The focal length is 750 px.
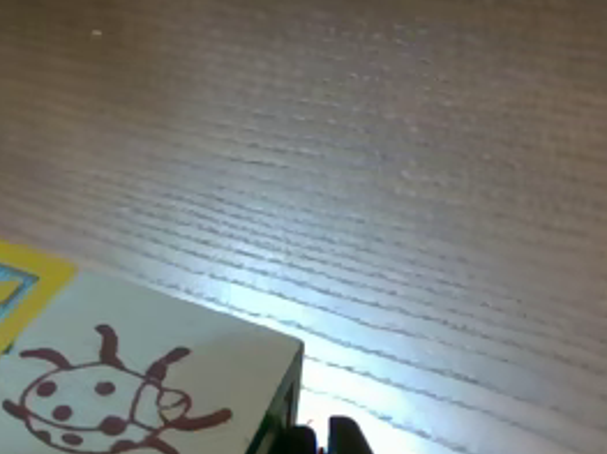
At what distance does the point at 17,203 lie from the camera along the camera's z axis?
25.8cm

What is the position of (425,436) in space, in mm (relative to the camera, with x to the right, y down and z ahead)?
(39, 67, 240)

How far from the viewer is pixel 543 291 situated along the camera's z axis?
222mm

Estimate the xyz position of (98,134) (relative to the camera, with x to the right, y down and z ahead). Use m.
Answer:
(-0.068, -0.030, 0.246)

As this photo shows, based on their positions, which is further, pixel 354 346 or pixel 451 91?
pixel 354 346

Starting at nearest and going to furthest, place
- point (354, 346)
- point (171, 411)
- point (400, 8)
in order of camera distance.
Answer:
point (171, 411)
point (400, 8)
point (354, 346)

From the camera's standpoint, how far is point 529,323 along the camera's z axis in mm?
225

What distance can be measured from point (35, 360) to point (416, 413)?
167 mm

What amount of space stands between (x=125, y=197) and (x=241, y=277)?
47mm

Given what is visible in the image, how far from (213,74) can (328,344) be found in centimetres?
9.3

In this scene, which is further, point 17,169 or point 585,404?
point 17,169

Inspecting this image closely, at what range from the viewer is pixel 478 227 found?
0.731ft

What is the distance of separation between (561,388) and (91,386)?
17.3 centimetres

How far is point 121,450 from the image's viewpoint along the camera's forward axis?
85 millimetres

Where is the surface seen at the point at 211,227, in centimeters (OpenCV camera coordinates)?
(-3.0, 0.0, 24.3)

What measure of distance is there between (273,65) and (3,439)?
163 mm

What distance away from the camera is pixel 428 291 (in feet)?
0.756

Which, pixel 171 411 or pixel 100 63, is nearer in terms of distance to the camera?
pixel 171 411

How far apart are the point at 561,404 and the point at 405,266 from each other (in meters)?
0.063

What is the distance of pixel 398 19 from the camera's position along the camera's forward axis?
21.6 cm

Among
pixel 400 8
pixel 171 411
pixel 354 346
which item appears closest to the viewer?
pixel 171 411

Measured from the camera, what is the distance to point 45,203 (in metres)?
0.256

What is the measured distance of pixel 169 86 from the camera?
237 millimetres
